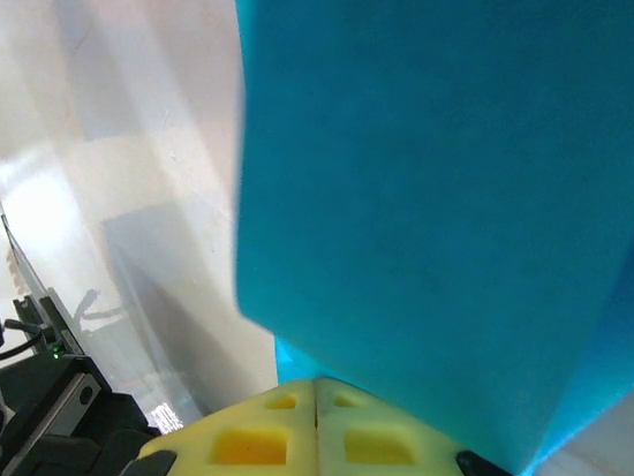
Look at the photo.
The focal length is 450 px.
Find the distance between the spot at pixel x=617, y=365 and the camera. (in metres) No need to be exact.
0.05m

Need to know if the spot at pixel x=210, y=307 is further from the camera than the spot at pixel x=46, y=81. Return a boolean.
False

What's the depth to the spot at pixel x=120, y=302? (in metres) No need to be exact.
0.22m

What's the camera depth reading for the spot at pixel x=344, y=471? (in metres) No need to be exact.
0.06m

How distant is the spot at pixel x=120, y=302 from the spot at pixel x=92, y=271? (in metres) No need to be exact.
0.04m

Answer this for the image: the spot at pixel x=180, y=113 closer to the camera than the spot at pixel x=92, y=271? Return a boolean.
True

